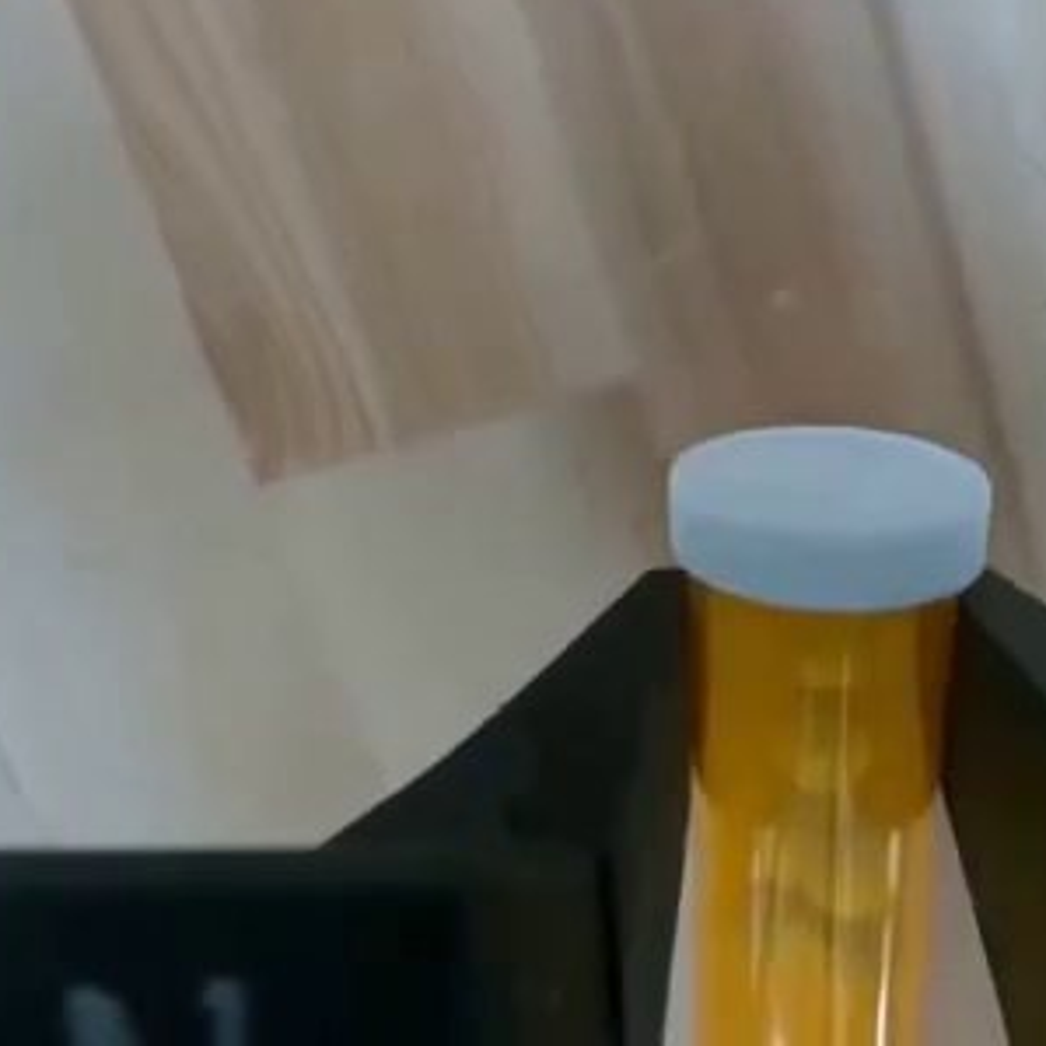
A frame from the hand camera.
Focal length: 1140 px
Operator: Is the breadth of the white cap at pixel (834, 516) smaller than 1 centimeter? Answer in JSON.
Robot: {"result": false}
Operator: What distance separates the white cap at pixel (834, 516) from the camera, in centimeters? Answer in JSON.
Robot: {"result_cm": 9.3}
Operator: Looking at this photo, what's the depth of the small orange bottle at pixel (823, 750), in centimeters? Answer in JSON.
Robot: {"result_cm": 9.3}
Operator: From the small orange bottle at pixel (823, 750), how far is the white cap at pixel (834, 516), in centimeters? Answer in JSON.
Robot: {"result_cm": 1.9}
